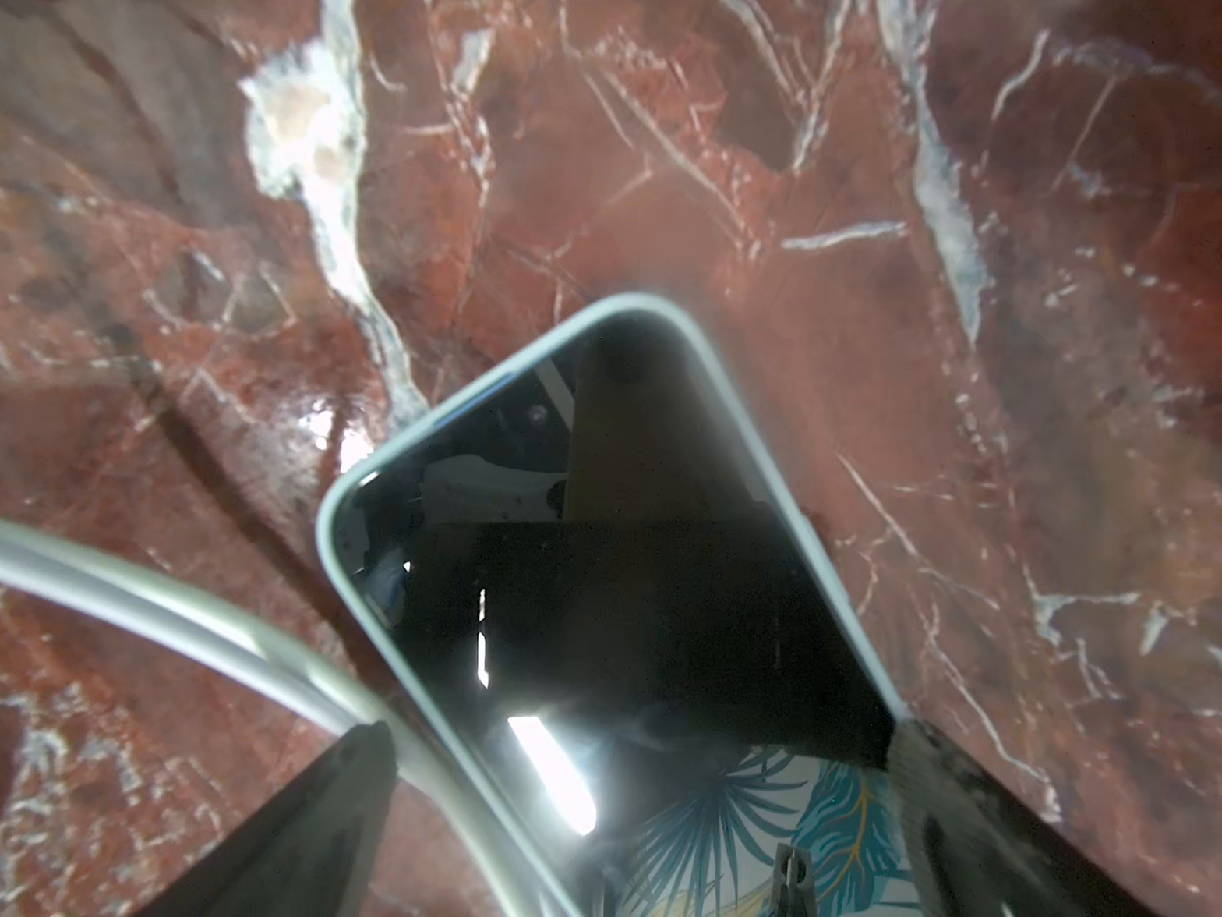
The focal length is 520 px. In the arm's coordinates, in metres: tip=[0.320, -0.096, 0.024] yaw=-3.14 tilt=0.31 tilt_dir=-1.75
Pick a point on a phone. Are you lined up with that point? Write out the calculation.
Phone: pixel (584, 577)
Where the gripper would land: (634, 705)
Offset right in the image ~ -0.010 m
Offset up in the image ~ 0.025 m
Image right, in the arm's axes = (cos(yaw), sin(yaw)) = (cos(-3.14), sin(-3.14)) = (-1.000, -0.002)
Image up, in the arm's axes = (-sin(yaw), cos(yaw)) = (0.002, -1.000)
Move = offset right * image right + offset up * image up = -0.010 * (-1.000, -0.002) + 0.025 * (0.002, -1.000) = (0.010, -0.025) m
Goal = tip + move = (0.320, -0.096) + (0.010, -0.025) = (0.330, -0.121) m
Length of the move = sqrt(0.010**2 + (-0.025)**2) = 0.027 m
Lined up (within 0.02 m)? 0.027 >= 0.02, so no
